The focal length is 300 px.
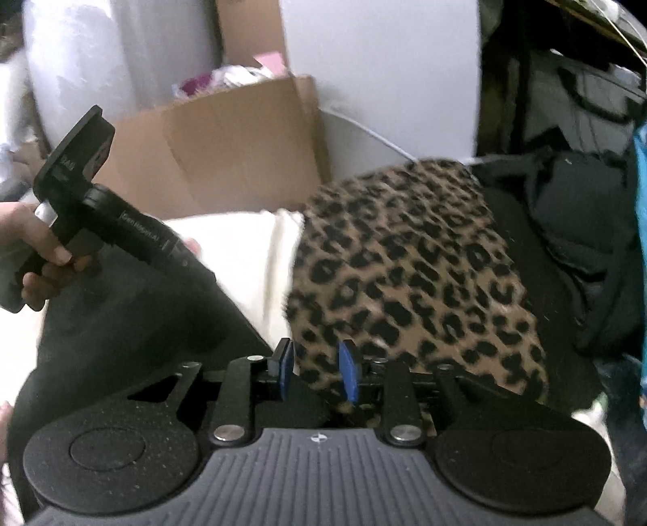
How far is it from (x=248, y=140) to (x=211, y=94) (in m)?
0.082

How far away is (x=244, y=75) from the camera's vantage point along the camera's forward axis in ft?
1.246

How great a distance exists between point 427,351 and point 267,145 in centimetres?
31.7

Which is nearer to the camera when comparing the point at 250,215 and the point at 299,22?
the point at 299,22

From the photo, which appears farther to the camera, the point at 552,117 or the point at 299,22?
the point at 552,117

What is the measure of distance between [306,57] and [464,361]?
365 mm

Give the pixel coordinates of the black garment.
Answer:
[133, 336]

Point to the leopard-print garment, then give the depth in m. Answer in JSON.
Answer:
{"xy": [409, 279], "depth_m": 0.217}

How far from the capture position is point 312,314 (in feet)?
0.723

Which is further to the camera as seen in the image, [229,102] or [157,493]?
[229,102]

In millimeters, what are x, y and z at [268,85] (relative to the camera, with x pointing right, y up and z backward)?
(-60, 219, -291)

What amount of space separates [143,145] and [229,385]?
1.687 ft

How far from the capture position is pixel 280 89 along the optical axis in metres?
0.294

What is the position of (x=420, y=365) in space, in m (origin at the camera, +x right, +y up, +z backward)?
(0.065, -0.058, -0.184)

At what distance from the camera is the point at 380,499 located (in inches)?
1.59

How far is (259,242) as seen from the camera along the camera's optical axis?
37.4cm

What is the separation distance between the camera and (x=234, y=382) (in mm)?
78

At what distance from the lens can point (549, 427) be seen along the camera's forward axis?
50mm

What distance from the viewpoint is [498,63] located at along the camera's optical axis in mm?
378
